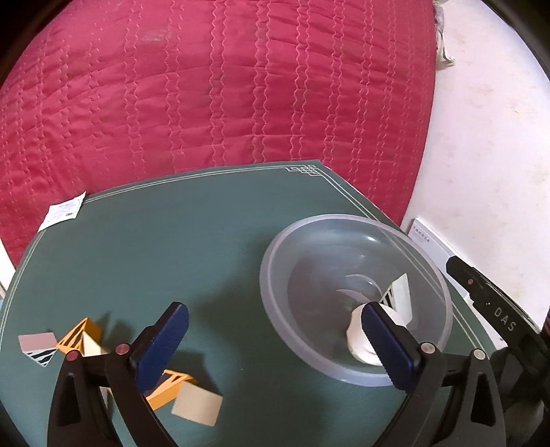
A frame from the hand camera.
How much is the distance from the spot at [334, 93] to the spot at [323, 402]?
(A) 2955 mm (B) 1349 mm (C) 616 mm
(C)
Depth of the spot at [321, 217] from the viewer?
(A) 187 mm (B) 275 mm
(B)
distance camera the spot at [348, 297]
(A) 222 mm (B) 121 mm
(A)
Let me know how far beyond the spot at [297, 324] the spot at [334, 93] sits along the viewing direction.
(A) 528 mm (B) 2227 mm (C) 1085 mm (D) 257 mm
(D)
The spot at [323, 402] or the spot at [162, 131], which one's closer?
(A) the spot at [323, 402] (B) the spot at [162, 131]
(A)
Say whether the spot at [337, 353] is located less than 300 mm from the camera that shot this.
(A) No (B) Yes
(B)
